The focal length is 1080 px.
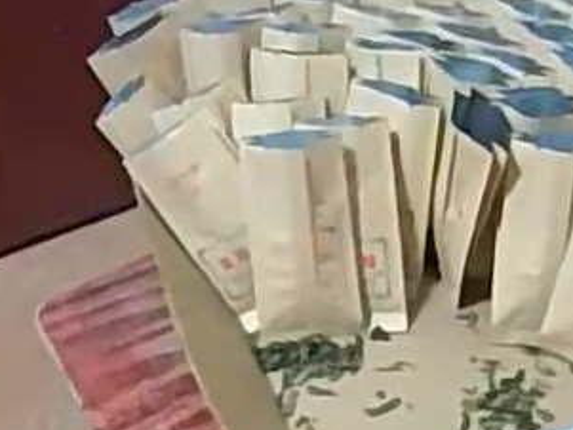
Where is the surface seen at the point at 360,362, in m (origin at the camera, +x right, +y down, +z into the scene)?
(0.037, 0.074, 0.539)

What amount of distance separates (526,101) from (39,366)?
0.888 meters

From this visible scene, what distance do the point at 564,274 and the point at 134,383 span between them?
217 mm

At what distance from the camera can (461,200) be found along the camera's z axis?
510mm

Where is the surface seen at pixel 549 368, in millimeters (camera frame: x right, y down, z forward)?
(129, 75, 525)

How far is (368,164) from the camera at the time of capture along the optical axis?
525 millimetres

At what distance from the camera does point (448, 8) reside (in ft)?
1.886

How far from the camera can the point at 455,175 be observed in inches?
19.80

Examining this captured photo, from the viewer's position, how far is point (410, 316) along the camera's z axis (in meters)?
0.564

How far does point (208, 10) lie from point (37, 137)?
62.9 cm

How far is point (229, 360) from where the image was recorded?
0.540m

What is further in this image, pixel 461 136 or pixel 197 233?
pixel 197 233

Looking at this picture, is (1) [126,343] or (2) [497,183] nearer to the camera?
(2) [497,183]

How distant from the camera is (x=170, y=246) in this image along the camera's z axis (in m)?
0.549

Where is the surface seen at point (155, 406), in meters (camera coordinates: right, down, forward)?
(-0.064, 0.094, 0.532)

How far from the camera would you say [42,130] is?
1.180m

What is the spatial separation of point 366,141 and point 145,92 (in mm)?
116

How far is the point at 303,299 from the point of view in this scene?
53.2 cm

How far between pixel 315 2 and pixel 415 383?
0.681ft

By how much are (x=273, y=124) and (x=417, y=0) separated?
11.7cm
